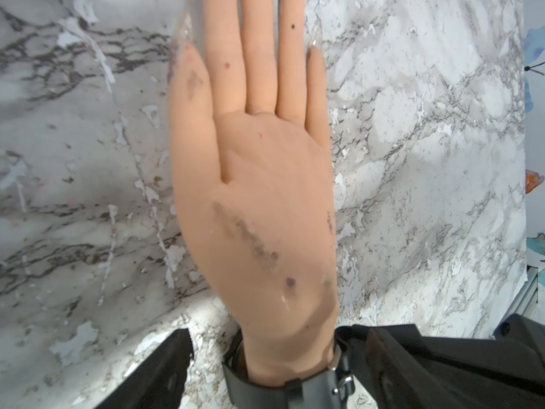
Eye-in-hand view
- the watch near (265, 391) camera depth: 9.8 cm.
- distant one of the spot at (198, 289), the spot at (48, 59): The spot at (198, 289).
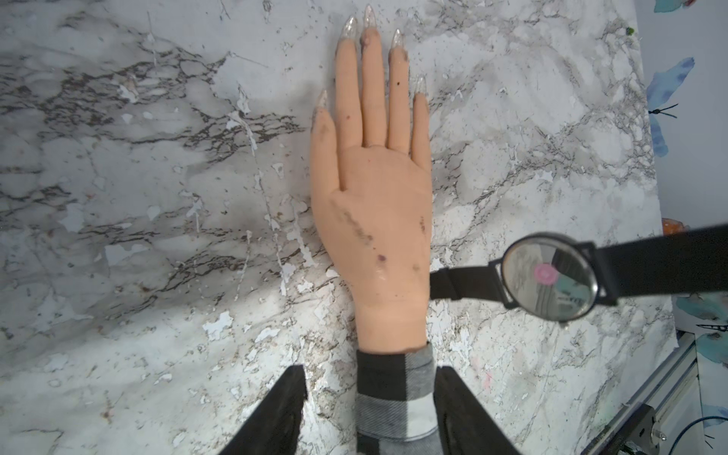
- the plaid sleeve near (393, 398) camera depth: 14.8 cm.
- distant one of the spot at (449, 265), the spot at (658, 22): The spot at (658, 22).
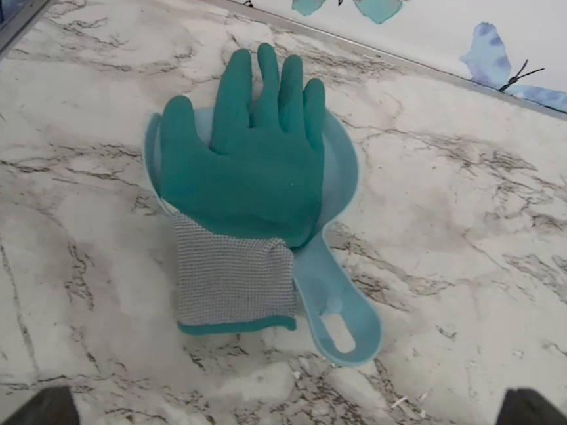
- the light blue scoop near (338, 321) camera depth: 26.0 cm.
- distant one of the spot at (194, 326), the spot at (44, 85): The spot at (44, 85).
